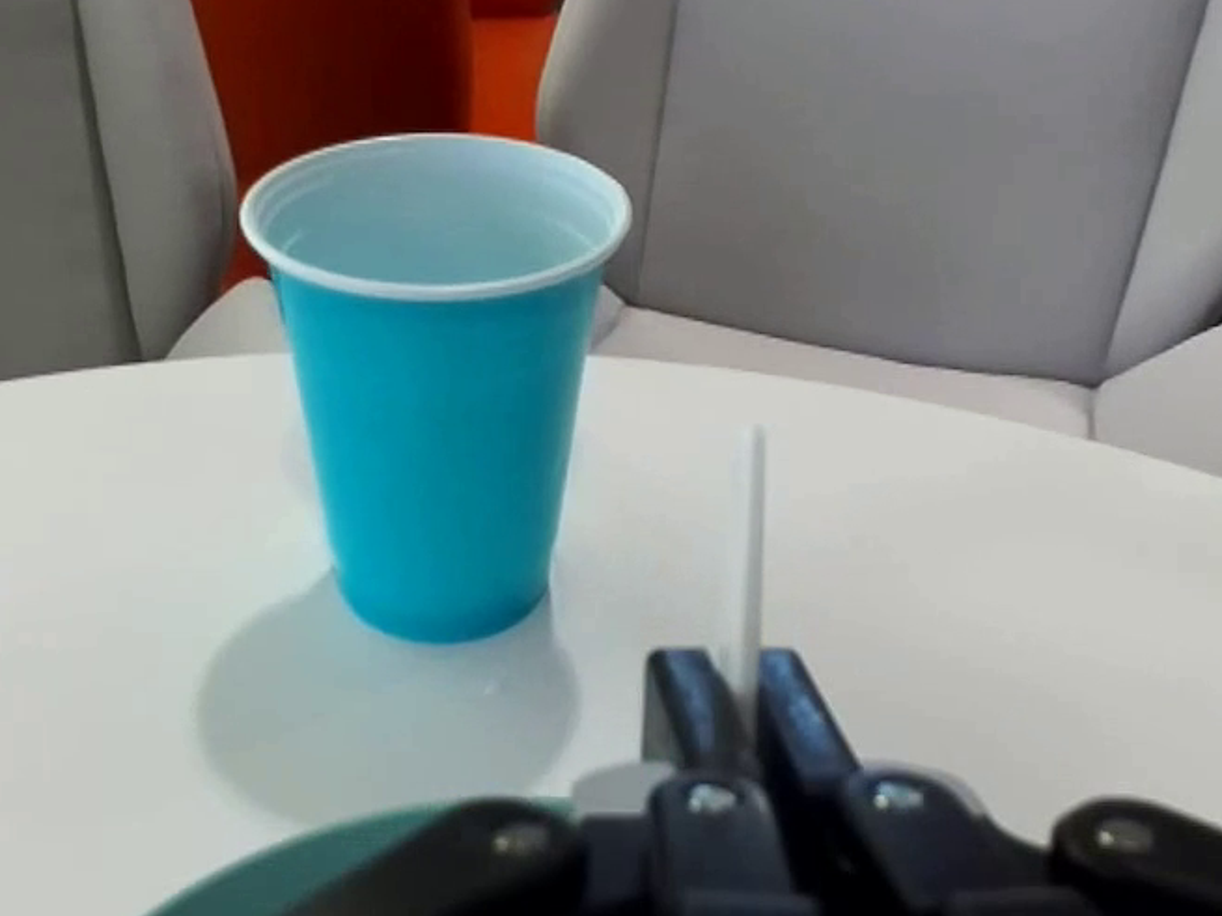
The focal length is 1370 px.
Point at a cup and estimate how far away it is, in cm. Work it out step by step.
Pixel: (431, 239)
Edge pixels: (347, 602), (454, 135)
Size in pixels = sqrt((454 - 347)^2 + (602 - 135)^2) = 479 px
Actual size: about 13.1 cm
Depth = focal length * actual size / size in pixels = 1370 * 13.1 / 479 = 37.5 cm
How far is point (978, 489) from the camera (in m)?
0.449
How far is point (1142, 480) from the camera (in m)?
0.453
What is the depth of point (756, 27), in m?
1.094
